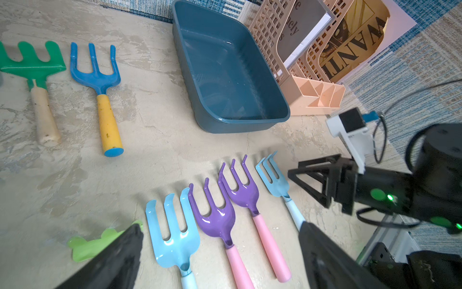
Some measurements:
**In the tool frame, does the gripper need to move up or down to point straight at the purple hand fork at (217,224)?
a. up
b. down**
b

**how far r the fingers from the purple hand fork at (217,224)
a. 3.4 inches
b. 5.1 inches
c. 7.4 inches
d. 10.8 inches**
c

